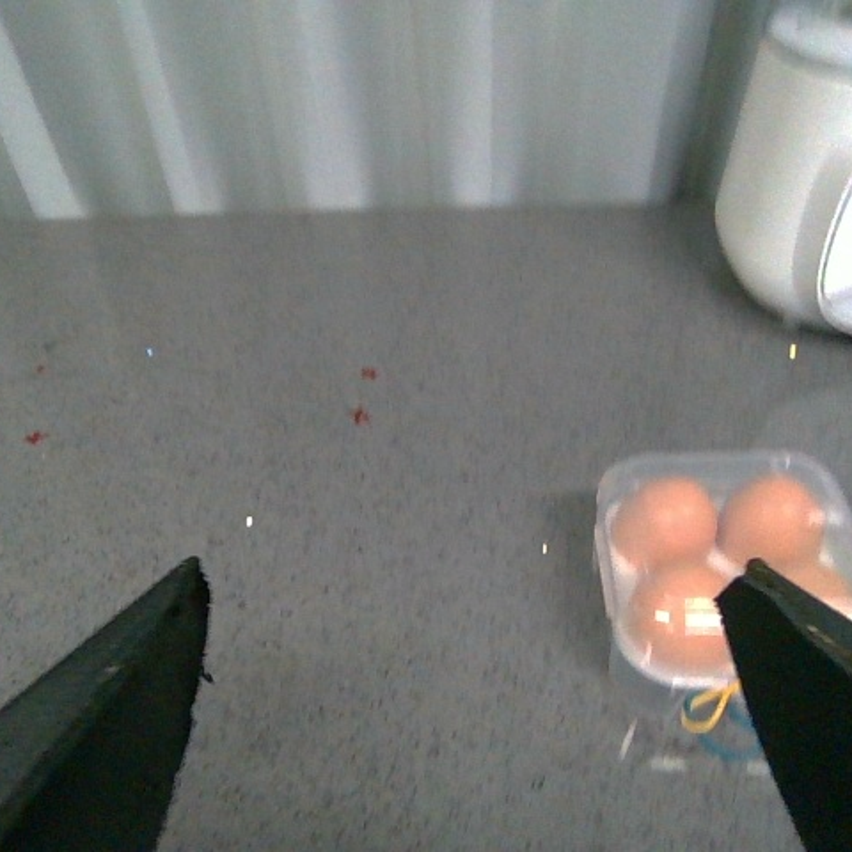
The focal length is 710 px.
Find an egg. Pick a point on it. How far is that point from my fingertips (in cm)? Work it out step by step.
Where the fingertips would meet: at (462, 586), depth ≈ 10.2 cm
Egg: at (662, 524), depth ≈ 28.5 cm
Ahead = object depth − fingertip depth = 28.5 − 10.2 = 18.3 cm
Right of the fingertips ≈ 9.7 cm
Down from the fingertips ≈ 1.4 cm
Total distance = √(ahead² + right² + down²) = √(18.3² + 9.7² + 1.4²) = 20.8 cm
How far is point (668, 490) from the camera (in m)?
0.29
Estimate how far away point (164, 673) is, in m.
0.08
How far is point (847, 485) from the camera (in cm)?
37.4
